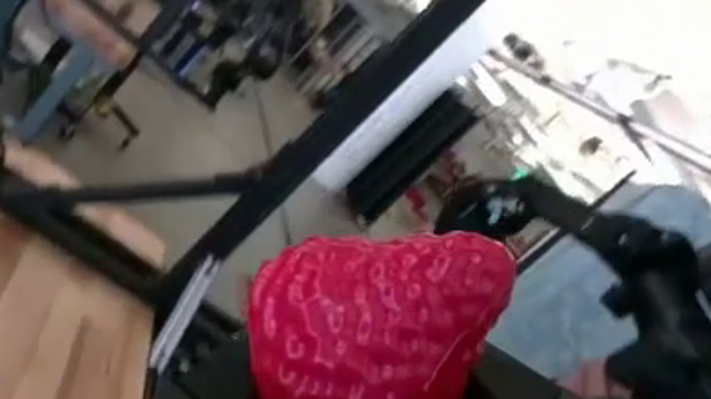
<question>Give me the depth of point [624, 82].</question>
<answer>About 4756 millimetres from the camera.</answer>
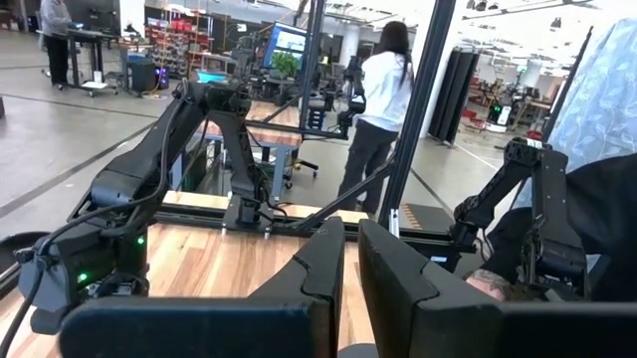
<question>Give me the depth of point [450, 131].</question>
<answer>About 4835 millimetres from the camera.</answer>
